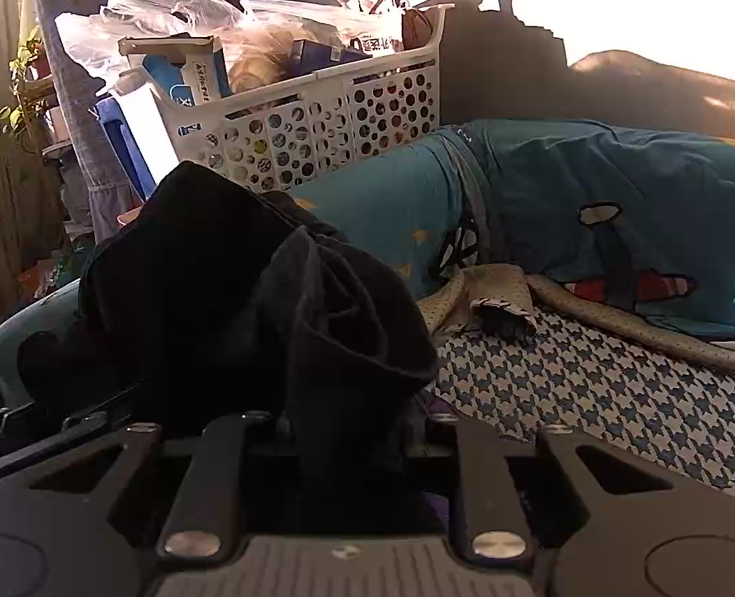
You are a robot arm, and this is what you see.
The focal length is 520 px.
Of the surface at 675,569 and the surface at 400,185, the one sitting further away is the surface at 400,185.
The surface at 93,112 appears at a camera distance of 1008mm.
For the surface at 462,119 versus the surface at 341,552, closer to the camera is the surface at 341,552.
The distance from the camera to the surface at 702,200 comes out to 406mm.
